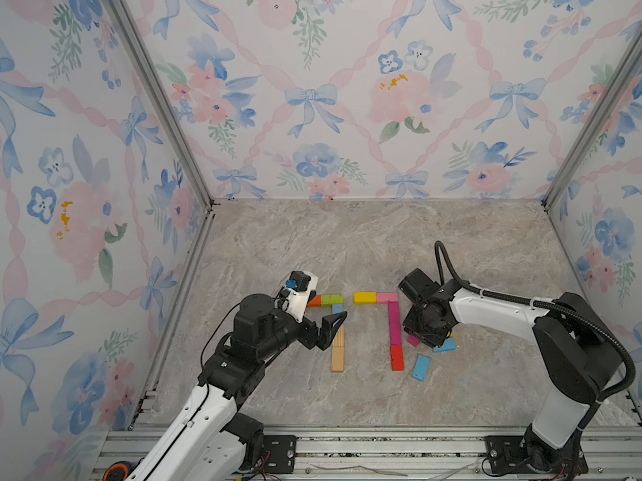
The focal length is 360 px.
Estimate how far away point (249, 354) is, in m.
0.592
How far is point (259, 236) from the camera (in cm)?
114.0
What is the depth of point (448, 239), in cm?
113.6
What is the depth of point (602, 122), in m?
0.997
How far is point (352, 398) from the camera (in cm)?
83.5
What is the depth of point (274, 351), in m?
0.642
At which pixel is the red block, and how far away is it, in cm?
(398, 362), 88.6 cm
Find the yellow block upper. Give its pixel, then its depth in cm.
(360, 298), 98.9 cm
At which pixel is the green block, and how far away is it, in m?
(327, 300), 0.983 m
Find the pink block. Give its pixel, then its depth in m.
(382, 298), 0.991 m
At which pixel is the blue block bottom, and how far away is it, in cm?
(420, 371), 86.6 cm
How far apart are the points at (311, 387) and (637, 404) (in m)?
0.797
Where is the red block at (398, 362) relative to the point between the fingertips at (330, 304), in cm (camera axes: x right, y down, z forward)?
15.8, 16.5, 12.0
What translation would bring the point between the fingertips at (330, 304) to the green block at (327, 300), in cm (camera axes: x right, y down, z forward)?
-2.6, 2.9, 21.7
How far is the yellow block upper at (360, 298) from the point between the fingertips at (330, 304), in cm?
23.3
